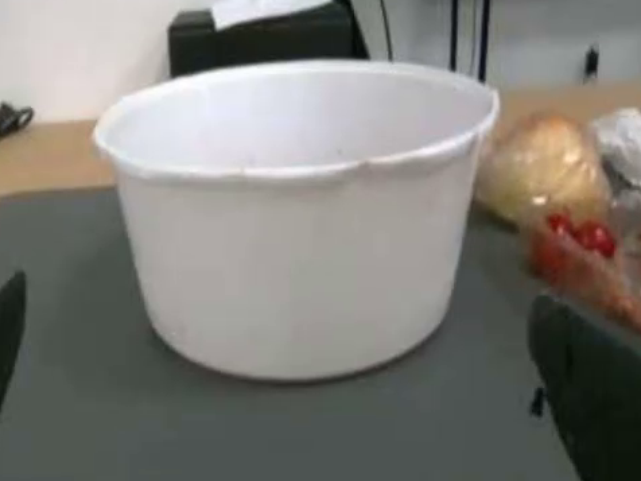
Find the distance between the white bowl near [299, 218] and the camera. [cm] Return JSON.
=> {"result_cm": 31.8}
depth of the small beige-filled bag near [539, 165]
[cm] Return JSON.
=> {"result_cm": 50.0}
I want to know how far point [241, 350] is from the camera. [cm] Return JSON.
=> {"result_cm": 35.1}
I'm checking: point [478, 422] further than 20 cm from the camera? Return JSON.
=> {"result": true}
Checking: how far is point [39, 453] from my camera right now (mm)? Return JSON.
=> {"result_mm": 313}
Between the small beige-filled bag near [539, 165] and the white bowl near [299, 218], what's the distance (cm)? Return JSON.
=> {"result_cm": 24.8}
